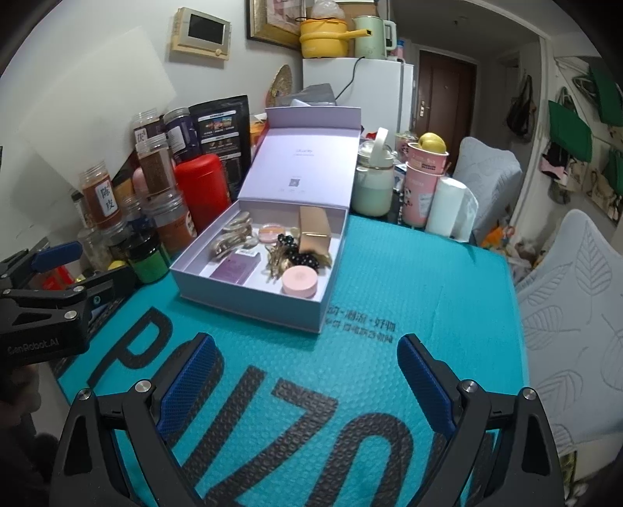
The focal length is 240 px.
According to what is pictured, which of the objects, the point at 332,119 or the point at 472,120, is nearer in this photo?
the point at 332,119

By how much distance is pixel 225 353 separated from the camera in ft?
0.883

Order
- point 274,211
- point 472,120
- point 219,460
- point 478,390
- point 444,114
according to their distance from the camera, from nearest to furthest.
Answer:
point 478,390 < point 219,460 < point 274,211 < point 472,120 < point 444,114

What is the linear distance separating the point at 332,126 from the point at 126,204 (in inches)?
18.52

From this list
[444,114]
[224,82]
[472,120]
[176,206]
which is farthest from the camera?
[444,114]

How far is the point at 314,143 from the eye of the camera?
47.4cm

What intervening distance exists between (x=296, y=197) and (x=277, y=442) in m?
0.388

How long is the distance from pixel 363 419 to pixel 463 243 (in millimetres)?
389

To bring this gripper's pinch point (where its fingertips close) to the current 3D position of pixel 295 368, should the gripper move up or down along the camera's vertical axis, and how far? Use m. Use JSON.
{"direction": "down", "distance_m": 0.079}

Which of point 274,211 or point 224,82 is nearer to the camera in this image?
point 274,211

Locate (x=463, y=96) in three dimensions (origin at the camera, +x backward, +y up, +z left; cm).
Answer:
(-226.2, 247.0, -228.2)

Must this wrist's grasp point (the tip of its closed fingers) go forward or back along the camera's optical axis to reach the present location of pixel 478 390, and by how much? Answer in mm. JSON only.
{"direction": "back", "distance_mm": 67}

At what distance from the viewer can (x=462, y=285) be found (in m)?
0.335

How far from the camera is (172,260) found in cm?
40.6

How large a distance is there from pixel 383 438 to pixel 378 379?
7.0cm

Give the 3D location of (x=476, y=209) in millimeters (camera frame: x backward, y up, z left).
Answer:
(-350, 104, -309)

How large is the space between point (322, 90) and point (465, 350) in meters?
0.714

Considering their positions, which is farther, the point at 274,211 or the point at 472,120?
the point at 472,120

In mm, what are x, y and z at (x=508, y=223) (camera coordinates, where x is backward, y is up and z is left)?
(-1509, 375, -1752)

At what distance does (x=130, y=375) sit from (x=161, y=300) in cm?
13.7

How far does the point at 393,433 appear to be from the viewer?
19.0 centimetres

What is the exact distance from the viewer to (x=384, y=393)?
227 millimetres

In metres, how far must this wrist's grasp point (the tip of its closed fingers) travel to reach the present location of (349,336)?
0.173

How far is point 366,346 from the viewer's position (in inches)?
10.77

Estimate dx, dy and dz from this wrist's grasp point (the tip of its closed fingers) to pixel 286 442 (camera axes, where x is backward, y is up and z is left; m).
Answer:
(-0.060, -0.136, 0.021)

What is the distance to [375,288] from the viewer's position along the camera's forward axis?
34.6cm

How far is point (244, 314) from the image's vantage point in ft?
1.019
